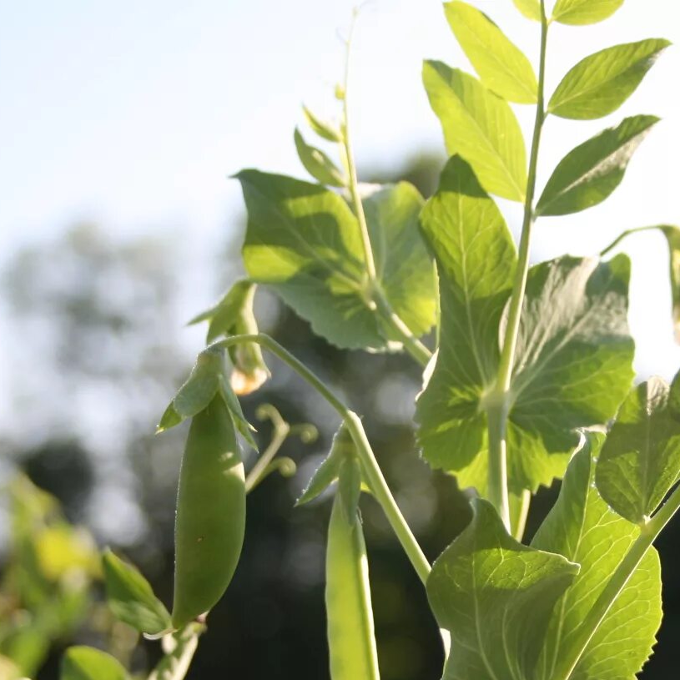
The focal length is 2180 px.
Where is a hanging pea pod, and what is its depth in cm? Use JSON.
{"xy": [354, 629], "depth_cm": 43.9}
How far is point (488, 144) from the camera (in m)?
0.47
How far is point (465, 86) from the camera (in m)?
0.47
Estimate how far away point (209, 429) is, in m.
0.43
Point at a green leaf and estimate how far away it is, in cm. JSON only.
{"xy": [532, 645], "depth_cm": 42.2}
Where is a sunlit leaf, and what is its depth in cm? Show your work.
Pixel: (478, 128)
Opposite edges: (431, 60), (523, 196)
Span in pixels = √((523 - 431)² + (196 - 60)²) = 164 px
True span ≈ 3.5 cm
Depth = focal length × true span / span in pixels = 2180 × 3.5 / 164 = 46.5 cm
